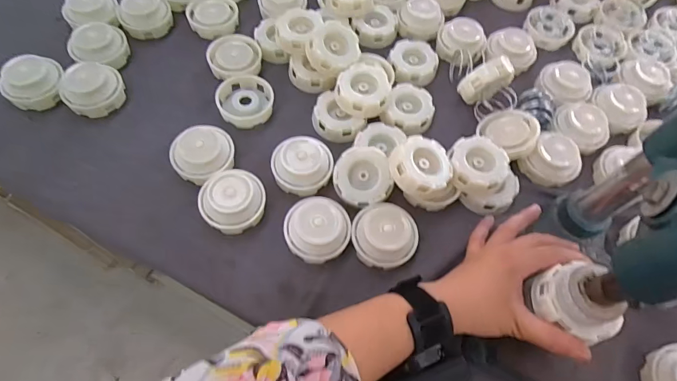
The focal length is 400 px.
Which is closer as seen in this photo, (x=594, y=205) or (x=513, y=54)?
(x=594, y=205)

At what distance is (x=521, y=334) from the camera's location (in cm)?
32.8

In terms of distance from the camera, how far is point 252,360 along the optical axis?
0.259m

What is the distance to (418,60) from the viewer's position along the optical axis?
541mm

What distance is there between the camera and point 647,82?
0.530 m

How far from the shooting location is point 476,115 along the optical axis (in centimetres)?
51.4

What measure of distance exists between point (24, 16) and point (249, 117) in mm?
498

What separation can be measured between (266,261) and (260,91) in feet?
0.757

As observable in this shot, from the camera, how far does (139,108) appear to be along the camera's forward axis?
51.3 centimetres

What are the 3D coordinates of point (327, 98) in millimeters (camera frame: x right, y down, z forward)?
(-14, -112, 489)

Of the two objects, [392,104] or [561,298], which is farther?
[392,104]

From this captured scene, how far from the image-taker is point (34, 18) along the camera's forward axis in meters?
0.685

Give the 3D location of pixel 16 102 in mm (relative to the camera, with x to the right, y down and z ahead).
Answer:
(-404, -110, 495)

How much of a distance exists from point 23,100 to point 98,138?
108 millimetres

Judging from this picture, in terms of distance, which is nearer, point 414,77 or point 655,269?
point 655,269

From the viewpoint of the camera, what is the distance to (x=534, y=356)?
0.349 metres

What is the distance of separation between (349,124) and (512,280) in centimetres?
24.6

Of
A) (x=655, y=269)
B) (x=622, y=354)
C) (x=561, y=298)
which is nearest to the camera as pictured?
(x=655, y=269)

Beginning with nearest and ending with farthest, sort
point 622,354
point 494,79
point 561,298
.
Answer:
point 561,298 < point 622,354 < point 494,79

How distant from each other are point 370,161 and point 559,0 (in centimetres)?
45.0

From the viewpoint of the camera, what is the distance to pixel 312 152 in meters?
0.437

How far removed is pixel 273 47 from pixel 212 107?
11.6cm

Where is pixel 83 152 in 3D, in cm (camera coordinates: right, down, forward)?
(-30.9, -4.6, 48.0)
